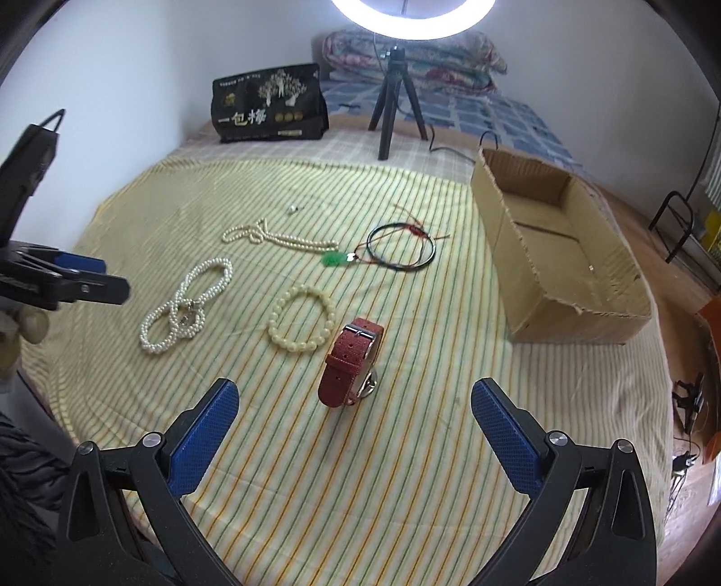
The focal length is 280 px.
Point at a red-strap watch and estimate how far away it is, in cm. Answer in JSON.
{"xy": [352, 361], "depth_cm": 15.3}
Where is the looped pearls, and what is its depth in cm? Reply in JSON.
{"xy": [187, 304], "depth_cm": 23.2}
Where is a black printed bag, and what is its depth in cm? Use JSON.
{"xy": [269, 111], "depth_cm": 41.6}
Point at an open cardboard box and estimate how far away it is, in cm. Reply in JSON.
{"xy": [563, 253], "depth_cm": 27.1}
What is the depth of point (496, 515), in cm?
13.0
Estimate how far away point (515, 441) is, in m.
0.067
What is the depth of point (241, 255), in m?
0.271
